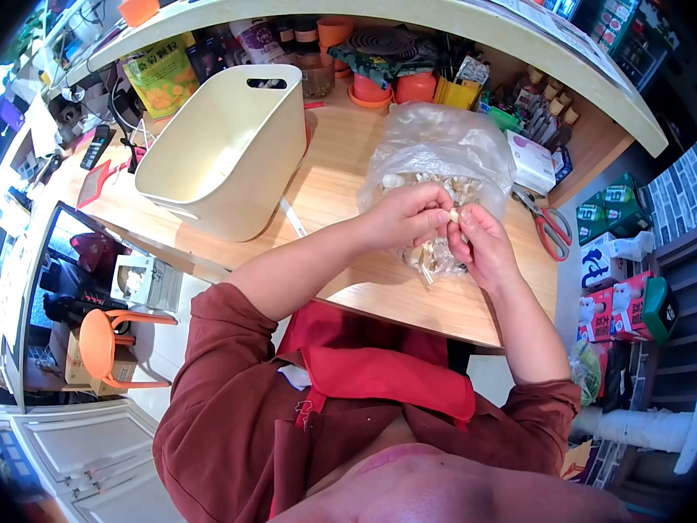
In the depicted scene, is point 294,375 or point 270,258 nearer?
point 294,375

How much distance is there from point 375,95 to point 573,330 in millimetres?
1548

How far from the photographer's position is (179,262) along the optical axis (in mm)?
1025

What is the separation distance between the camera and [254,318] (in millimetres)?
299

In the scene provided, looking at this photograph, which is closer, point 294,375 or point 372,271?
point 294,375

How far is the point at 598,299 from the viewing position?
3.032 feet

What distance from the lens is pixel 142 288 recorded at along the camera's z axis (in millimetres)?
934

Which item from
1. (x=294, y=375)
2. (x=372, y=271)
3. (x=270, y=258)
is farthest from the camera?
(x=372, y=271)

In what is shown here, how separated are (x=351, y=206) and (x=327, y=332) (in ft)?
0.996

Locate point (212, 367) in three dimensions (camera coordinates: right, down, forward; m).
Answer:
(-0.132, 0.102, 0.220)

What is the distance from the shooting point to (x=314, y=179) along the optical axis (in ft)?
1.367

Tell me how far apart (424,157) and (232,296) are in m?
0.276

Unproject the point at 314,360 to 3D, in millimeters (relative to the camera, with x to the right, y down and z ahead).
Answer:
(-39, 114, 292)

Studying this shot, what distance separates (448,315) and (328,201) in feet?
0.804

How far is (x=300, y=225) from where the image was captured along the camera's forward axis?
392 millimetres

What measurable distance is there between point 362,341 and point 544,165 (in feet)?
1.930

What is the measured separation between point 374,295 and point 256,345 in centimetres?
17.0

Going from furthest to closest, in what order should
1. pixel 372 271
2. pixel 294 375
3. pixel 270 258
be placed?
pixel 372 271
pixel 270 258
pixel 294 375

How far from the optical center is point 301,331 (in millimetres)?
583

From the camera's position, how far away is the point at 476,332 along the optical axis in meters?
0.345

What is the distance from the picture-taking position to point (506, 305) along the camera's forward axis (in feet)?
0.980

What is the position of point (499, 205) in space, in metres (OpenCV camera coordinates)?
(0.205, -0.077, 0.316)
